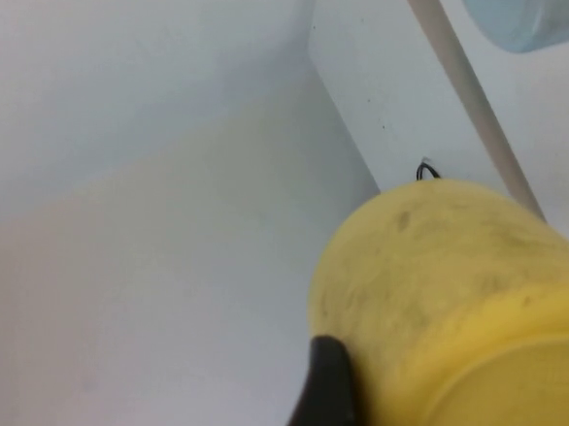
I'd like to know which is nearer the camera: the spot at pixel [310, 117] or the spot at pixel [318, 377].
The spot at pixel [318, 377].
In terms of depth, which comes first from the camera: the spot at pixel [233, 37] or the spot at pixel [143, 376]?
The spot at pixel [233, 37].
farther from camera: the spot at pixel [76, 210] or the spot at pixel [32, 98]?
The spot at pixel [76, 210].
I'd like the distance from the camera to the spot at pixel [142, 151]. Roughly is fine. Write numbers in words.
One hundred fourteen centimetres.
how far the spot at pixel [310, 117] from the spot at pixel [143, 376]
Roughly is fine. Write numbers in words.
Sixty-one centimetres.
